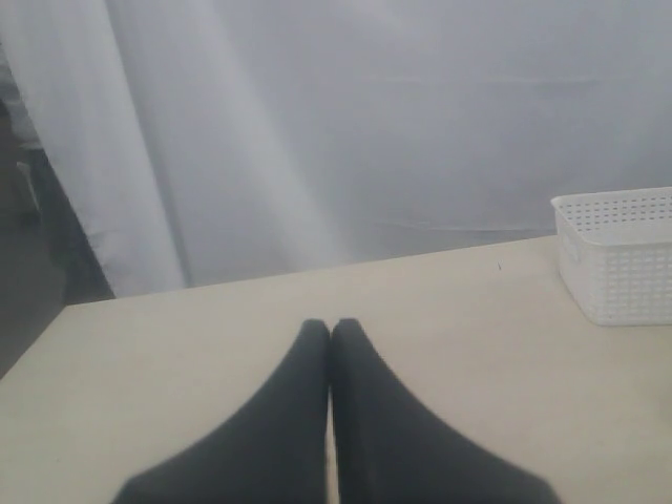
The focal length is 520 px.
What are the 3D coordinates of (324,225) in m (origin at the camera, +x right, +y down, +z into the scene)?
(-0.016, -0.007, 0.892)

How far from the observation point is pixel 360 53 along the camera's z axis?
817 mm

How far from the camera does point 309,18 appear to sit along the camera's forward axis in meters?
0.796

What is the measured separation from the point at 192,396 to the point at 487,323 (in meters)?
0.302

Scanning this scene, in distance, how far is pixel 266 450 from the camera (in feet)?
0.209

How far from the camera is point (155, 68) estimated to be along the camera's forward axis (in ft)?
2.628

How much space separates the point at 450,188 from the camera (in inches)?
35.07

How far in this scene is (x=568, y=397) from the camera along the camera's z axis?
423 mm

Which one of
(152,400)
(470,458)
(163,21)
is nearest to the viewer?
(470,458)

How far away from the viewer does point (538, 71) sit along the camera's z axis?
83.8 centimetres

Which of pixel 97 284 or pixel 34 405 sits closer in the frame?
pixel 34 405

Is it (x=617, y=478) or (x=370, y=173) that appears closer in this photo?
(x=617, y=478)

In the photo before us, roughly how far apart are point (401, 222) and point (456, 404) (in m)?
0.496

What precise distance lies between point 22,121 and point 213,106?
0.929 ft

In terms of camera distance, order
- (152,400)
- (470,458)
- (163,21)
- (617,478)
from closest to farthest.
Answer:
(470,458) < (617,478) < (152,400) < (163,21)

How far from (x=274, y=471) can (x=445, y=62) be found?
0.843 meters

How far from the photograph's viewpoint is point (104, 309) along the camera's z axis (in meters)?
0.688

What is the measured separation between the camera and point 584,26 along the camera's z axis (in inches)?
32.23

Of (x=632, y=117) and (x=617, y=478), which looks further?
(x=632, y=117)

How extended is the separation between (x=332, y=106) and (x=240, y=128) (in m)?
0.152

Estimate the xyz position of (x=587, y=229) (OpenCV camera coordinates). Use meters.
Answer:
(0.295, 0.000, 0.608)

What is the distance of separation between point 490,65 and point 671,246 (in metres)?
0.469

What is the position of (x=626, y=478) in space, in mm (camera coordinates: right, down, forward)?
(193, 164, 344)
